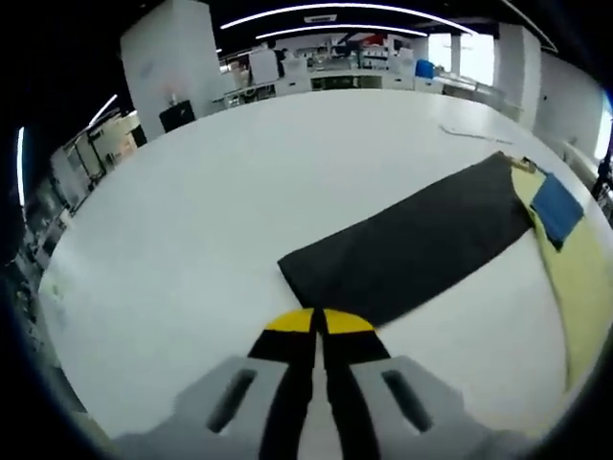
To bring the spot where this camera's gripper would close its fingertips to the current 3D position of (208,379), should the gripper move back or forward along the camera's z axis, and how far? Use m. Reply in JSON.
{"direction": "back", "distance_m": 0.077}

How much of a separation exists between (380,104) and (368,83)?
2.287m

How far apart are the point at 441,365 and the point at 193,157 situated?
1.892 ft

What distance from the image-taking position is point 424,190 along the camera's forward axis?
0.729ft

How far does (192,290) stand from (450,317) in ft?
0.769

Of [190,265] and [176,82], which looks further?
[176,82]

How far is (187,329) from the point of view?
139mm

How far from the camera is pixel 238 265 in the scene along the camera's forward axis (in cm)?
18.4

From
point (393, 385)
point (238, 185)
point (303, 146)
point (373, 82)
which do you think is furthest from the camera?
point (373, 82)

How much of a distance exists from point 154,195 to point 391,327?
1.518 ft

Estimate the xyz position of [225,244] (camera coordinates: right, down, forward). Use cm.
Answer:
(-9.8, 2.0, 20.5)

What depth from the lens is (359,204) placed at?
223mm

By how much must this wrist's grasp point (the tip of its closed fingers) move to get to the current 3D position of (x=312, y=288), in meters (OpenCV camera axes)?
(0.000, -0.002, 0.029)

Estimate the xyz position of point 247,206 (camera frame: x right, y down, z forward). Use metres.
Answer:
(-0.086, -0.026, 0.246)

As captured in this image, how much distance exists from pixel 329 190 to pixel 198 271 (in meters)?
0.179

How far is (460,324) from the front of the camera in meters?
0.116

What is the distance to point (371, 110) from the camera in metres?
0.495

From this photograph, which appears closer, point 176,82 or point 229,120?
point 229,120

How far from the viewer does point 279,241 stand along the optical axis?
0.199 meters

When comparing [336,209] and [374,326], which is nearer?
[374,326]

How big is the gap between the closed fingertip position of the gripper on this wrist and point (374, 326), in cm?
5.0

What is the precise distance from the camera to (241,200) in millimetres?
256

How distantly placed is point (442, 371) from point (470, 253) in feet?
0.371

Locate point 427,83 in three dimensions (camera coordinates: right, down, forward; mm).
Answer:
(1339, -1707, 1690)

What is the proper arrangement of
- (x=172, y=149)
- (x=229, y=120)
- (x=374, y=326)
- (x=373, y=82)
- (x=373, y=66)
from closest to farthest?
(x=374, y=326), (x=172, y=149), (x=229, y=120), (x=373, y=82), (x=373, y=66)

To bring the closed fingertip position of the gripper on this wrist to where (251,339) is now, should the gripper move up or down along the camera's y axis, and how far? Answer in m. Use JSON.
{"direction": "down", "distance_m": 0.037}

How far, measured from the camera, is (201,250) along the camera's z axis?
20.3 centimetres
